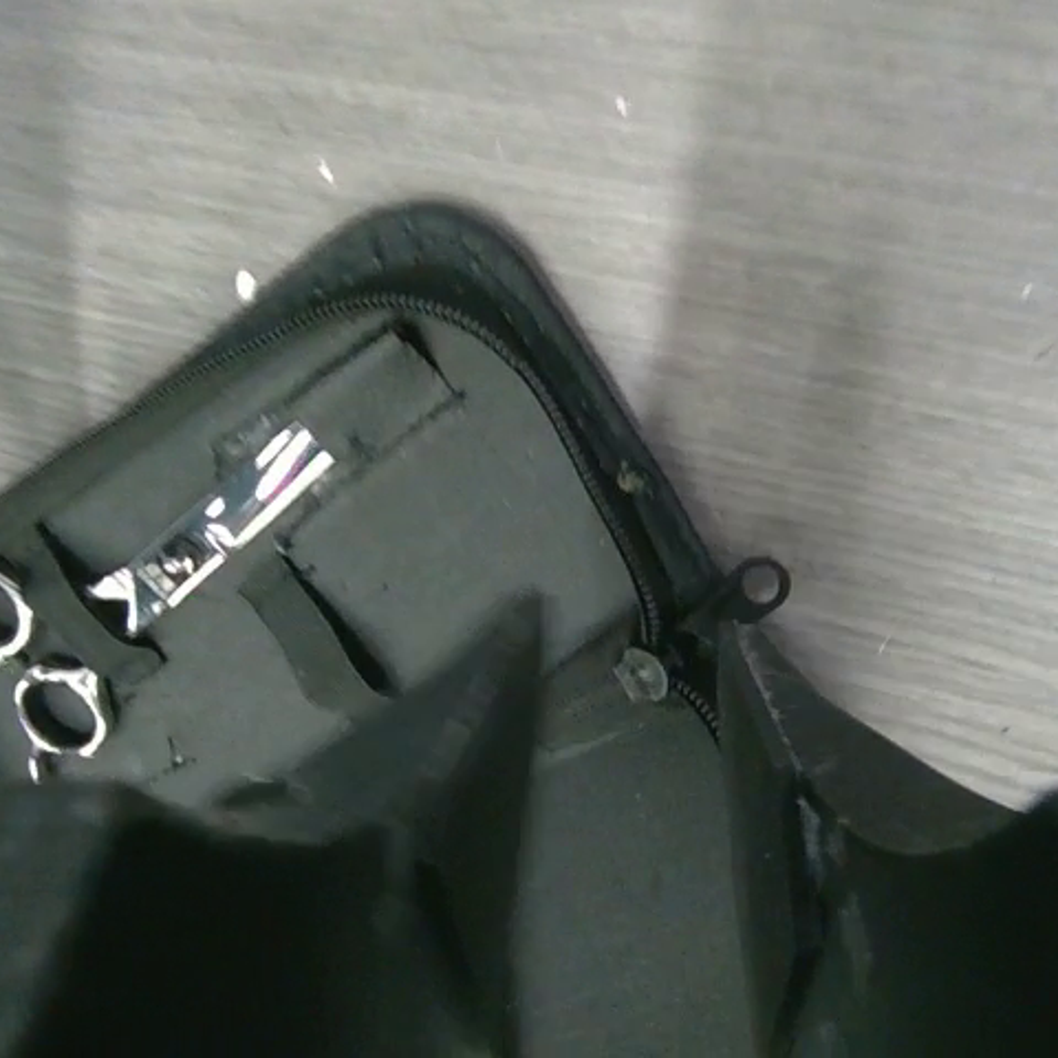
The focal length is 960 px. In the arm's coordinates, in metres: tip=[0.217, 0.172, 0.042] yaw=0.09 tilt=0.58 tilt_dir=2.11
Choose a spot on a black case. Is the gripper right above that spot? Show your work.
Black case: at (497, 497)
Where the gripper would land: (676, 570)
Error right in the image ≈ -0.037 m
Error up in the image ≈ 0.009 m
Image right, in the arm's axes = (cos(yaw), sin(yaw)) = (cos(0.09), sin(0.09)) = (0.996, 0.090)
Image up, in the arm's axes = (-sin(yaw), cos(yaw)) = (-0.090, 0.996)
Move = error right × image right + error up × image up = -0.037 × (0.996, 0.090) + 0.009 × (-0.090, 0.996) = (-0.038, 0.006) m
New position = tip + move = (0.217, 0.172) + (-0.038, 0.006) = (0.179, 0.178) m
Length of the move = √((-0.038)² + 0.006²) = 0.038 m
Lined up (within 0.02 m)? 0.038 ≥ 0.02, so no
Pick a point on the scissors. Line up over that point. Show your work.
Scissors: at (159, 578)
Where the gripper would land: (676, 570)
Error right in the image ≈ -0.116 m
Error up in the image ≈ -0.015 m
Image right, in the arm's axes = (cos(yaw), sin(yaw)) = (cos(0.09), sin(0.09)) = (0.996, 0.090)
Image up, in the arm's axes = (-sin(yaw), cos(yaw)) = (-0.090, 0.996)
Move = error right × image right + error up × image up = -0.116 × (0.996, 0.090) + (-0.015) × (-0.090, 0.996) = (-0.114, -0.025) m
New position = tip + move = (0.217, 0.172) + (-0.114, -0.025) = (0.103, 0.147) m
Length of the move = √((-0.114)² + (-0.025)²) = 0.117 m
Lined up already (within 0.02 m)? 0.117 ≥ 0.02, so no
